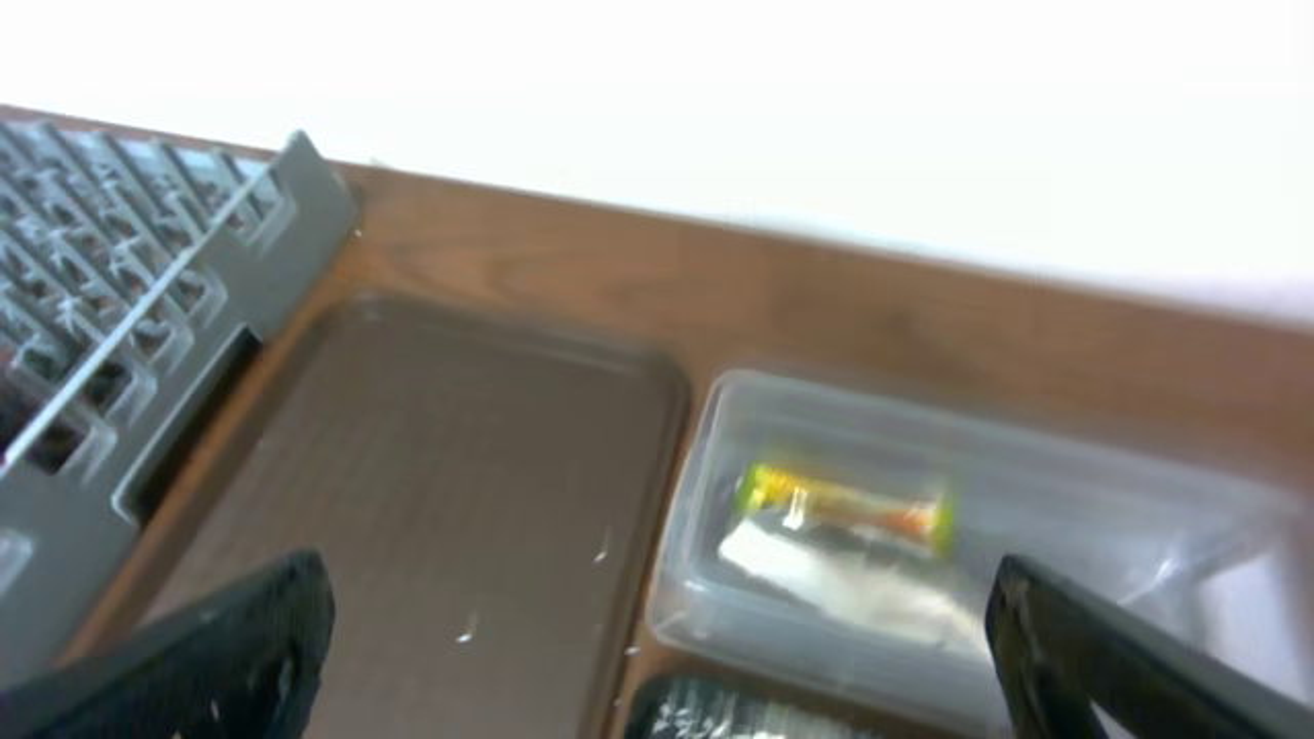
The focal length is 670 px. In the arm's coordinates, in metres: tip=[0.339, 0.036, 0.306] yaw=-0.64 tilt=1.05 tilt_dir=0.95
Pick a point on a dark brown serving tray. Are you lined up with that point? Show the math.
Dark brown serving tray: pixel (462, 434)
Going straight down, the gripper lands: below the image
Error right in the image ≈ -0.145 m
Error up in the image ≈ 0.207 m
Image right, in the arm's axes = (cos(yaw), sin(yaw)) = (cos(-0.64), sin(-0.64)) = (0.802, -0.597)
Image up, in the arm's axes = (-sin(yaw), cos(yaw)) = (0.597, 0.802)
Move = error right × image right + error up × image up = -0.145 × (0.802, -0.597) + 0.207 × (0.597, 0.802) = (0.007, 0.253) m
Goal = tip + move = (0.339, 0.036) + (0.007, 0.253) = (0.346, 0.289) m
Length of the move = √(0.007² + 0.253²) = 0.253 m
Lined up (within 0.02 m)? 0.253 ≥ 0.02, so no
